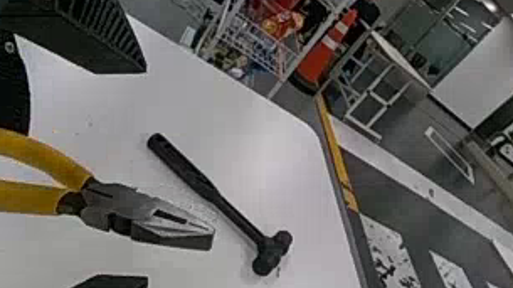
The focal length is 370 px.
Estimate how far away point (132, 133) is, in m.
0.426
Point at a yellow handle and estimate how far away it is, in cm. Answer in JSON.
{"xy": [5, 196], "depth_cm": 14.5}
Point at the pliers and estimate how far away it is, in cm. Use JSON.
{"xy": [111, 208], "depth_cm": 15.2}
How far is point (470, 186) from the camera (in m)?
5.181
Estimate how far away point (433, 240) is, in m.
2.870
